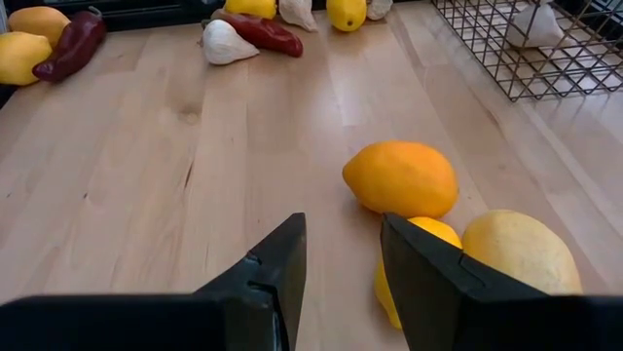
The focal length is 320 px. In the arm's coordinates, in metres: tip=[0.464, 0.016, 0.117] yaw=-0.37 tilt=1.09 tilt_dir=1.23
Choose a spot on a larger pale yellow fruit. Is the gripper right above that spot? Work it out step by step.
Larger pale yellow fruit: pixel (521, 252)
Spot straight below the gripper: (339, 328)
Gap right in the image ≈ 0.098 m
Gap up in the image ≈ 0.022 m
Image right, in the arm's axes = (cos(yaw), sin(yaw)) = (cos(-0.37), sin(-0.37)) = (0.932, -0.362)
Image up, in the arm's axes = (-sin(yaw), cos(yaw)) = (0.362, 0.932)
Move = gap right × image right + gap up × image up = 0.098 × (0.932, -0.362) + 0.022 × (0.362, 0.932) = (0.099, -0.015) m
Target = tip + move = (0.464, 0.016) + (0.099, -0.015) = (0.563, 0.001) m
Length of the move = √(0.099² + (-0.015)²) = 0.100 m
Lined up (within 0.02 m)? 0.100 ≥ 0.02, so no
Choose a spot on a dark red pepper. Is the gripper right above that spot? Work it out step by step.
Dark red pepper: pixel (260, 31)
Spot straight below the gripper: (339, 328)
Gap right in the image ≈ -0.076 m
Gap up in the image ≈ 0.326 m
Image right, in the arm's axes = (cos(yaw), sin(yaw)) = (cos(-0.37), sin(-0.37)) = (0.932, -0.362)
Image up, in the arm's axes = (-sin(yaw), cos(yaw)) = (0.362, 0.932)
Move = gap right × image right + gap up × image up = -0.076 × (0.932, -0.362) + 0.326 × (0.362, 0.932) = (0.047, 0.331) m
Target = tip + move = (0.464, 0.016) + (0.047, 0.331) = (0.511, 0.347) m
Length of the move = √(0.047² + 0.331²) = 0.334 m
Lined up (within 0.02 m)? 0.334 ≥ 0.02, so no
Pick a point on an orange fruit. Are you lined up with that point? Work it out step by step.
Orange fruit: pixel (401, 178)
Spot straight below the gripper: (339, 328)
Gap right in the image ≈ 0.044 m
Gap up in the image ≈ 0.076 m
Image right, in the arm's axes = (cos(yaw), sin(yaw)) = (cos(-0.37), sin(-0.37)) = (0.932, -0.362)
Image up, in the arm's axes = (-sin(yaw), cos(yaw)) = (0.362, 0.932)
Move = gap right × image right + gap up × image up = 0.044 × (0.932, -0.362) + 0.076 × (0.362, 0.932) = (0.069, 0.055) m
Target = tip + move = (0.464, 0.016) + (0.069, 0.055) = (0.533, 0.071) m
Length of the move = √(0.069² + 0.055²) = 0.088 m
Lined up (within 0.02 m)? 0.088 ≥ 0.02, so no
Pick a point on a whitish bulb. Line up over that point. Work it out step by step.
Whitish bulb: pixel (224, 42)
Spot straight below the gripper: (339, 328)
Gap right in the image ≈ -0.114 m
Gap up in the image ≈ 0.297 m
Image right, in the arm's axes = (cos(yaw), sin(yaw)) = (cos(-0.37), sin(-0.37)) = (0.932, -0.362)
Image up, in the arm's axes = (-sin(yaw), cos(yaw)) = (0.362, 0.932)
Move = gap right × image right + gap up × image up = -0.114 × (0.932, -0.362) + 0.297 × (0.362, 0.932) = (0.001, 0.318) m
Target = tip + move = (0.464, 0.016) + (0.001, 0.318) = (0.465, 0.334) m
Length of the move = √(0.001² + 0.318²) = 0.318 m
Lined up to begin with (within 0.02 m)? 0.318 ≥ 0.02, so no
